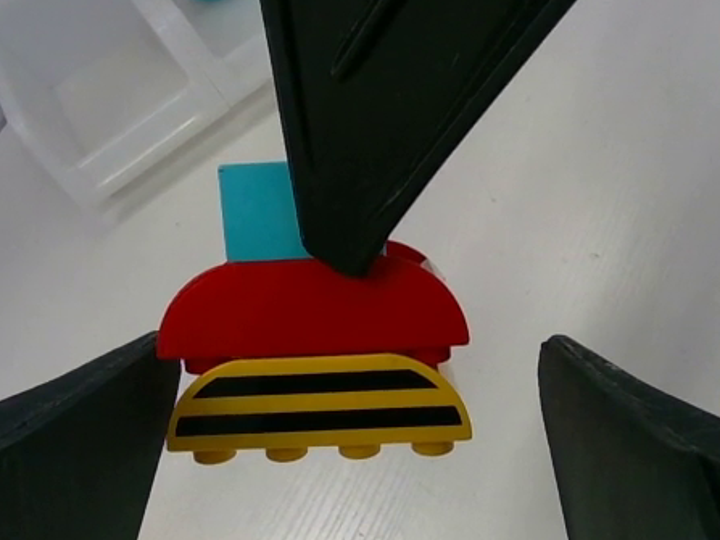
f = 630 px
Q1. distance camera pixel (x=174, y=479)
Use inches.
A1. 13.9 in

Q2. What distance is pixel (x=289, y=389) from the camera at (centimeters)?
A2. 12.6 cm

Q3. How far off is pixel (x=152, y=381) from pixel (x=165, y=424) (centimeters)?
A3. 1.4 cm

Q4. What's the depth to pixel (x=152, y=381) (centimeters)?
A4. 13.4 cm

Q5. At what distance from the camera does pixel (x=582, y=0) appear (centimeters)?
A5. 41.9 cm

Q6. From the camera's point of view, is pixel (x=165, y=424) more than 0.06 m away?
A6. yes

